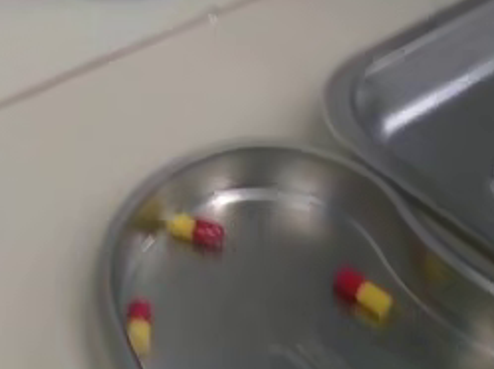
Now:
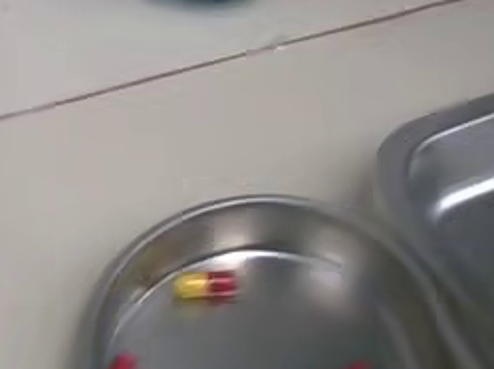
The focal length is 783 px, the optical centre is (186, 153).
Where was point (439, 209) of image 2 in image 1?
[387, 129]
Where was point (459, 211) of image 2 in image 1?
[405, 128]
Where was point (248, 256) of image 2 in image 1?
[231, 196]
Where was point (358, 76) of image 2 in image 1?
[289, 31]
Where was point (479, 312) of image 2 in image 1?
[437, 206]
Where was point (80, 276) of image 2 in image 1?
[81, 241]
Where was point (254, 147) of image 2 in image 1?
[211, 106]
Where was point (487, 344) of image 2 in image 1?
[448, 231]
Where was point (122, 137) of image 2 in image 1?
[89, 117]
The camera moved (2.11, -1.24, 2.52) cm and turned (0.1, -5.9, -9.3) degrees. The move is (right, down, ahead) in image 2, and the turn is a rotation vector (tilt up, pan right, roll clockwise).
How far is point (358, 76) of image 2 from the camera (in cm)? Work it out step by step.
In image 1: (289, 31)
Lens distortion: small
Corrected for the turn = (289, 31) rotated by (-0.1, 5.9, 9.3) degrees = (391, 55)
Disparity in x = 391 - 358 = 33 px
Pixels from centre = 391 - 186 = 205 px
Depth = (focal length * move right - pixels from centre * move ahead) / disparity = (783 * 2.11 - 205 * 2.52) / 33 = (1652.13 - 516.6) / 33 = 1135.53 / 33 = 34.4 cm
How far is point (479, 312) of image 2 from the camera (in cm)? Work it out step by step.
In image 1: (437, 206)
Lens distortion: small
Corrected for the turn = (437, 206) rotated by (-0.1, 5.9, 9.3) degrees = (516, 258)
Disparity in y = 258 - 312 = -54 px
Pixels from centre = 258 - 153 = 105 px
Depth = (focal length * move down - pixels from centre * move ahead) / disparity = (783 * (-1.24) - 105 * 2.52) / (-54) = (-970.92 - 264.6) / (-54) = -1235.52 / (-54) = 22.9 cm
